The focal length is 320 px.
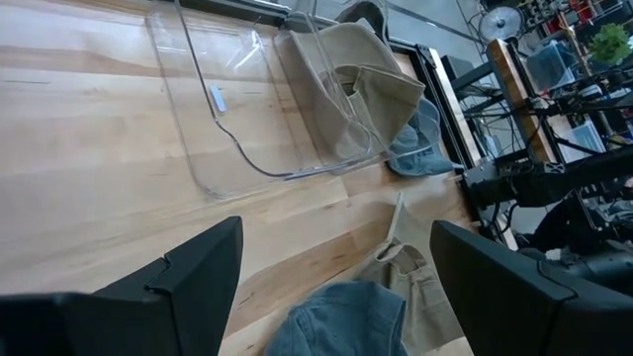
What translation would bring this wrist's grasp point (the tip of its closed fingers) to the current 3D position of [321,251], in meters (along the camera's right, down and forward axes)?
(-0.006, 0.071, 0.297)

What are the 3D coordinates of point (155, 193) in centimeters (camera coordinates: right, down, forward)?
(-15.3, 1.2, 29.8)

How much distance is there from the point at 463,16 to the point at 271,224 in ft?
16.730

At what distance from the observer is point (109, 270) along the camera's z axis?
255 mm

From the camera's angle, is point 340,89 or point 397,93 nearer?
point 340,89

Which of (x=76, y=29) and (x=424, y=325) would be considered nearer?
(x=76, y=29)

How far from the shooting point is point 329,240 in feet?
1.382

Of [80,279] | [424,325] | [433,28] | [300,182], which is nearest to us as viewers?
[80,279]

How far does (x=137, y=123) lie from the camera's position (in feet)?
1.012

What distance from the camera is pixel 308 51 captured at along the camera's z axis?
1.507 feet

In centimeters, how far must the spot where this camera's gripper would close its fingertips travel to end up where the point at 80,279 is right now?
24.0

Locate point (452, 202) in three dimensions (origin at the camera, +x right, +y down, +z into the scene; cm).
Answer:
(28.5, 4.7, 68.2)

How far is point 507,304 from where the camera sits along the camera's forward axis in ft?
0.233

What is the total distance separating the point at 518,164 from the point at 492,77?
53.75 inches

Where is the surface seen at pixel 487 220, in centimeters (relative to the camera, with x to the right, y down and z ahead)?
(37.3, 8.8, 70.6)

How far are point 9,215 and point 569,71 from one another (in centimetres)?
235.5

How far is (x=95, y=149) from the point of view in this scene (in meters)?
0.277

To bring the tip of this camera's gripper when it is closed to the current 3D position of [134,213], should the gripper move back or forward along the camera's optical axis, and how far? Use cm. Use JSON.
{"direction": "forward", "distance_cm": 17.1}

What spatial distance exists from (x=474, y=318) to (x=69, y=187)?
0.299 m

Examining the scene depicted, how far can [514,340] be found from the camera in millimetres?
70

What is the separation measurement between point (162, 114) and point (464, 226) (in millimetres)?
616

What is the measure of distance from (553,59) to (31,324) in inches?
90.02

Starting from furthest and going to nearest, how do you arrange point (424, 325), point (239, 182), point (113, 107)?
point (424, 325)
point (239, 182)
point (113, 107)

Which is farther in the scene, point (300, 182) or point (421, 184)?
point (421, 184)

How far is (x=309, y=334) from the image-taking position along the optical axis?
33.2 centimetres

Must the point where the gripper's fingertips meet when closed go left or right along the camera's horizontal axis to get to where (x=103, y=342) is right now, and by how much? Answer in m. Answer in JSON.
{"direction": "left", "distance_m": 0.040}

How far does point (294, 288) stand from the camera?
1.191 ft
